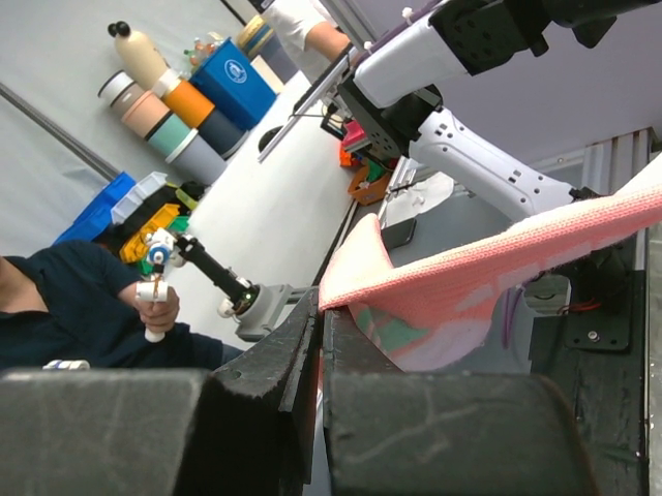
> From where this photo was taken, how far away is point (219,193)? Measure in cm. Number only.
239.8
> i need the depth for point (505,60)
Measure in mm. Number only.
286
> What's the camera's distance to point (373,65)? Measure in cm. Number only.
42.6
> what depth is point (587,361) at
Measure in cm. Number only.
48.3
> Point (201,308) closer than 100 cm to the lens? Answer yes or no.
No
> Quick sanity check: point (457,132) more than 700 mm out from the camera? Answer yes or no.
No
